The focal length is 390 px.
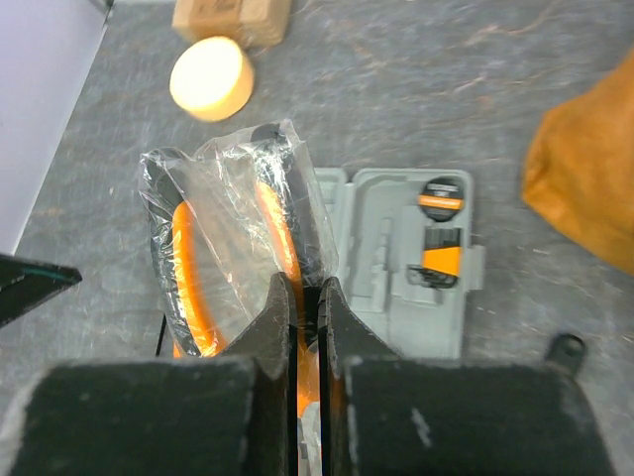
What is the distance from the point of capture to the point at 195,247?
0.134 metres

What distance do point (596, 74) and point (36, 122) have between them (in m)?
0.807

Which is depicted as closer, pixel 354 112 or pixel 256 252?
pixel 256 252

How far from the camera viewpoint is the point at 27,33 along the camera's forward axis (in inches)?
24.39

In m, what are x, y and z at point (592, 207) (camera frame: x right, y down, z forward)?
(0.221, -0.025, 0.306)

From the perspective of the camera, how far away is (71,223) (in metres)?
0.577

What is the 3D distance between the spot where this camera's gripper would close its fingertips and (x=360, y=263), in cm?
27.9

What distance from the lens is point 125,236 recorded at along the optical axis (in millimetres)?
539

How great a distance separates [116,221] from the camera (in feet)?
1.807

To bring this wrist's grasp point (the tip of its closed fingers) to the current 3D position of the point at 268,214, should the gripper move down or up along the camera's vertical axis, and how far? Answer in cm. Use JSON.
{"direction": "up", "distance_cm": 2.6}

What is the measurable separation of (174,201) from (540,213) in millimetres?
349

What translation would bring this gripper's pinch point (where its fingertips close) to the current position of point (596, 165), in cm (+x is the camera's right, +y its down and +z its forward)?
(22.2, -7.5, 15.0)

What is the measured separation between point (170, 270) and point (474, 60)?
17.24 inches

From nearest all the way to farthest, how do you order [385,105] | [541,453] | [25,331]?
[541,453], [385,105], [25,331]

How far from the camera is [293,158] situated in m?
0.132

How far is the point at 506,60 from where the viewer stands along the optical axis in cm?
42.7

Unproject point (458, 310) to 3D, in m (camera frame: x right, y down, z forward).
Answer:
(0.140, 0.070, 0.380)

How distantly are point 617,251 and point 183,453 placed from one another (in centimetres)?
37.1

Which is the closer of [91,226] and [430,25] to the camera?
[430,25]

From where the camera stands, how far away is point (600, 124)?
0.302 m

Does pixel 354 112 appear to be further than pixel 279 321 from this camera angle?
Yes

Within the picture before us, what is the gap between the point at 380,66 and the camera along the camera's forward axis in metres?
0.475

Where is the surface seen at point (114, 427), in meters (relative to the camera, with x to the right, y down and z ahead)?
(-0.016, 0.015, 0.031)

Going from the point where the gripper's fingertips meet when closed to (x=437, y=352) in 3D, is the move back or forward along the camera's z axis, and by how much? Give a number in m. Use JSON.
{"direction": "forward", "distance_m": 0.229}

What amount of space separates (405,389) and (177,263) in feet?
0.372

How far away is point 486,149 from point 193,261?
371mm

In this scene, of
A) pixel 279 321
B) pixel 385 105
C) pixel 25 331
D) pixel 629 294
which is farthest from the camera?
pixel 25 331
